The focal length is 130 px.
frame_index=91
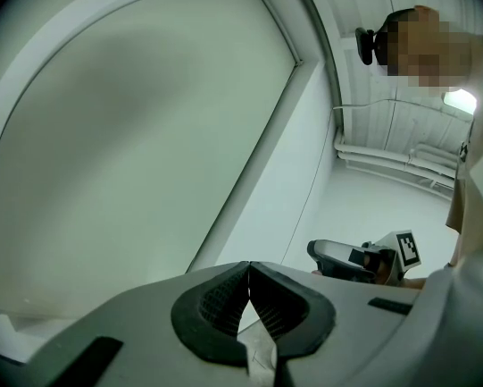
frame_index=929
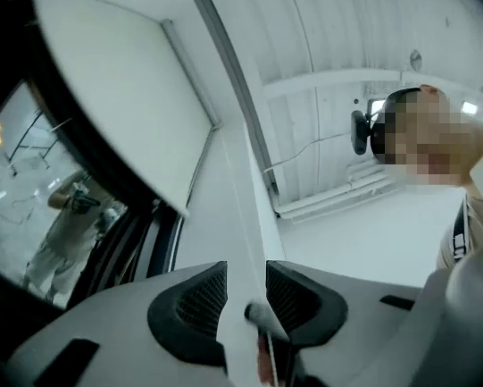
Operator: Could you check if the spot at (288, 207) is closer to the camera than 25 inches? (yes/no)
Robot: No
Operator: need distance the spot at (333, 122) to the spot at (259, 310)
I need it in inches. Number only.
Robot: 66.0
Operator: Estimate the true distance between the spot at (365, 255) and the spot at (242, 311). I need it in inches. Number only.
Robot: 73.7
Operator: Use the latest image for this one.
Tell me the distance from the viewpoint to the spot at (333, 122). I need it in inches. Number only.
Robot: 46.1
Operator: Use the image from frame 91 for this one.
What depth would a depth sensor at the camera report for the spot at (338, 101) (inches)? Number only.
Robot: 49.4
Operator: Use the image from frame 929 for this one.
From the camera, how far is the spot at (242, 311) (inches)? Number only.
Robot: 7.5
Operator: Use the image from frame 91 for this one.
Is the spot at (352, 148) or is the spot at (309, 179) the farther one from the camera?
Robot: spot at (352, 148)
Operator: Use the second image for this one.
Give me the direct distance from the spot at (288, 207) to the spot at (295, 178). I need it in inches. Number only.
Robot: 18.4
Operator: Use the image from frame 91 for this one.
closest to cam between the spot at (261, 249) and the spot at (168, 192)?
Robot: spot at (168, 192)
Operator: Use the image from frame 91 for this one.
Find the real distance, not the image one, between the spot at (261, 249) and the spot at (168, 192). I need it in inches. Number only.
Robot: 25.5
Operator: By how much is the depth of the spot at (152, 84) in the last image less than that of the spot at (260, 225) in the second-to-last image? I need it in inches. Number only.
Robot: 15.0
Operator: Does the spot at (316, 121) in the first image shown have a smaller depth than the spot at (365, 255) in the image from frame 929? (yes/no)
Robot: Yes
